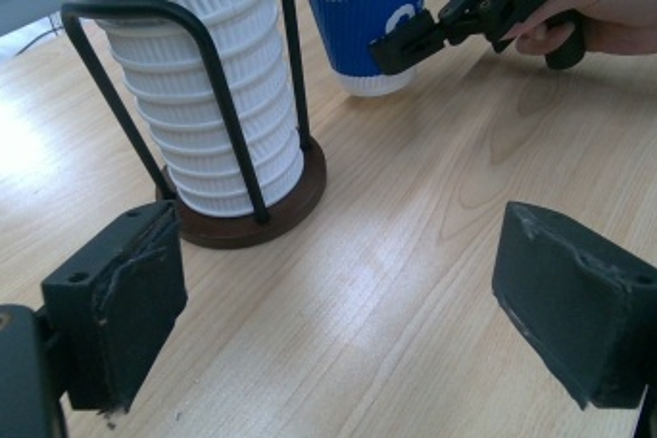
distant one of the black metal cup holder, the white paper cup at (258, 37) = black metal cup holder
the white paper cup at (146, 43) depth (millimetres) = 163
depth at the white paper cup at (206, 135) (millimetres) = 194
